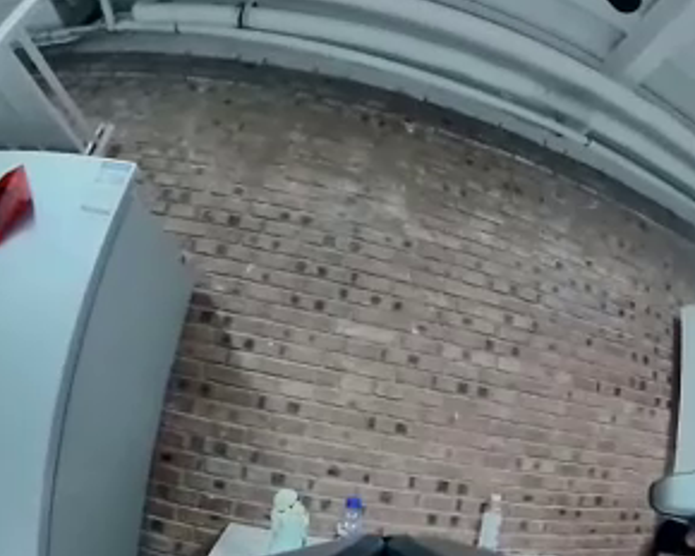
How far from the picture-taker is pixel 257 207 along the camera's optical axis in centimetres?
131.7

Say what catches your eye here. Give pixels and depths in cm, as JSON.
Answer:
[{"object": "desk", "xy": [240, 550], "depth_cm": 75.7}]

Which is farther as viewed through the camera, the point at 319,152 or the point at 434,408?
the point at 319,152

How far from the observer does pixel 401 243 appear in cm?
133.6

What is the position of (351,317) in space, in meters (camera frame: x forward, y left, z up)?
(1.219, -0.012, -0.131)

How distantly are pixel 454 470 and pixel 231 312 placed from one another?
3.041 feet

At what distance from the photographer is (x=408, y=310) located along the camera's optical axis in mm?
1252

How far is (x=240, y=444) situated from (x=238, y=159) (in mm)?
1027

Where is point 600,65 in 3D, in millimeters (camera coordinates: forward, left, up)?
(1465, -1162, 1081)

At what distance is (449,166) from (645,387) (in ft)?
4.30

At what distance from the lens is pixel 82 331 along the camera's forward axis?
0.57 metres

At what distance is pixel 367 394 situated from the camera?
1.14 meters

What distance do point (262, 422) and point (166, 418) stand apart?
313mm

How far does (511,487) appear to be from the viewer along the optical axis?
1075mm

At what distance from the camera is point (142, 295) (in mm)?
802

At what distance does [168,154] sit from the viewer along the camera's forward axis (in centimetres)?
135.7

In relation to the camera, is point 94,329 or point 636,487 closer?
point 94,329

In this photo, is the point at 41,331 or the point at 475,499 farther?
the point at 475,499
